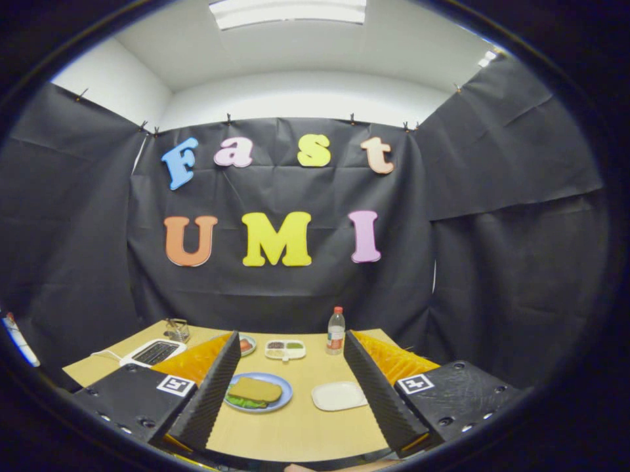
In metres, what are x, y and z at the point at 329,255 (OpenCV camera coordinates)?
(0.074, 0.114, 1.089)

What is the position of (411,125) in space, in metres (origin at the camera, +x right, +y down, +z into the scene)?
(0.744, -0.953, 1.257)

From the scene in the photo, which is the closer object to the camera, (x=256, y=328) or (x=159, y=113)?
(x=256, y=328)

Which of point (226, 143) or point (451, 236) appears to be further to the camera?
point (226, 143)

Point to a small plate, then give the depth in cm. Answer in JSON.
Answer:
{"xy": [247, 344], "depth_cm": 71.3}

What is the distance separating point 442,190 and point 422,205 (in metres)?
0.163

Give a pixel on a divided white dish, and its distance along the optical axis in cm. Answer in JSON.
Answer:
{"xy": [285, 349], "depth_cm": 71.0}

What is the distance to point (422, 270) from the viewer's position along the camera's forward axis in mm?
1062

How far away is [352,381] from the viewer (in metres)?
0.498

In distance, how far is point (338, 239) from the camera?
1100mm

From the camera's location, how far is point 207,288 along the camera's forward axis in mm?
968

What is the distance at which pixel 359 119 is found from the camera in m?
1.236

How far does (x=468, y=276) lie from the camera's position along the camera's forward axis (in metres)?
0.792

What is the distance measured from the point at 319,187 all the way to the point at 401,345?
46.12 inches

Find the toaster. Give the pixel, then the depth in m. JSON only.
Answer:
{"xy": [154, 353], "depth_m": 0.327}

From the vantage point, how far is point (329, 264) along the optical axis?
3.551 ft

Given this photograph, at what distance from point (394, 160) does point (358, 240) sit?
1.978 feet

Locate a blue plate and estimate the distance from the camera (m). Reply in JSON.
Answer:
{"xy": [287, 390], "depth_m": 0.426}

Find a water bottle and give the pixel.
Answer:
[336,330]

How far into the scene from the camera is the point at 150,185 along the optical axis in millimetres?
935

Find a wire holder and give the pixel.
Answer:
(176, 328)

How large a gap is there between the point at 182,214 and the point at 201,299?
21.22 inches

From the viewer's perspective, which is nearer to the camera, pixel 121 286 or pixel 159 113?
pixel 121 286
